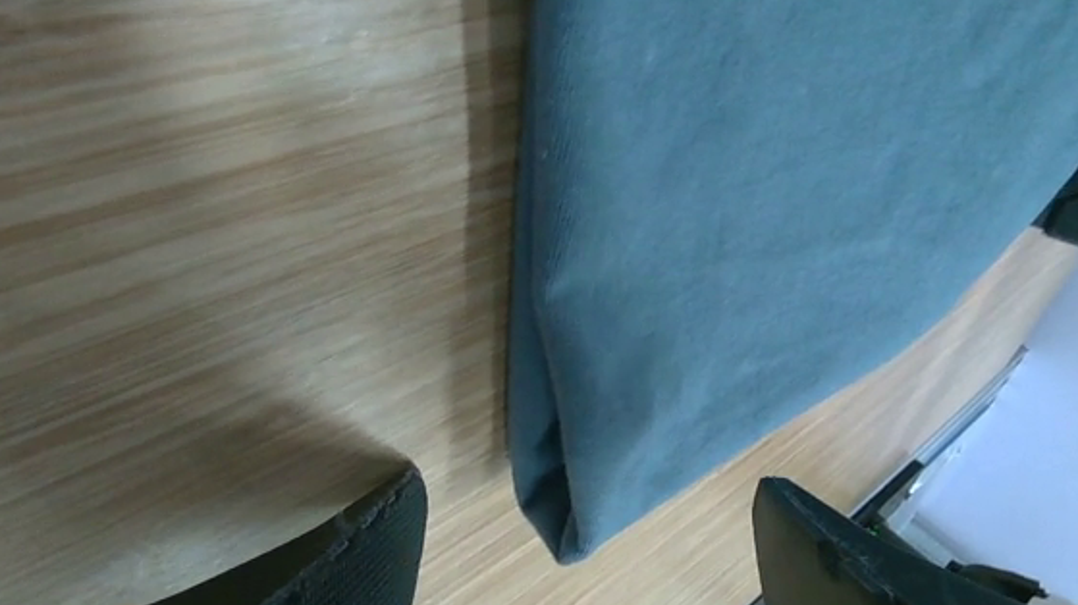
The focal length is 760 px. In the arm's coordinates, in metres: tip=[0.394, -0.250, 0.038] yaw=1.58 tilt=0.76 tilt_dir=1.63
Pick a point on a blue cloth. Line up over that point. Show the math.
Blue cloth: pixel (797, 124)
Going straight down, the gripper lands at: (582, 471)
Gap right in the picture ≈ 0.056 m
Gap up in the picture ≈ 0.052 m
Picture right, in the arm's axes = (cos(yaw), sin(yaw)) = (cos(1.58), sin(1.58)) = (-0.009, 1.000)
Picture up, in the arm's axes = (-sin(yaw), cos(yaw)) = (-1.000, -0.009)
Move = gap right × picture right + gap up × picture up = 0.056 × (-0.009, 1.000) + 0.052 × (-1.000, -0.009) = (-0.053, 0.056) m
New position = tip + move = (0.394, -0.250) + (-0.053, 0.056) = (0.341, -0.194) m
Distance to move = √((-0.053)² + 0.056²) = 0.077 m
Lined up to begin with (within 0.02 m)? 0.077 ≥ 0.02, so no
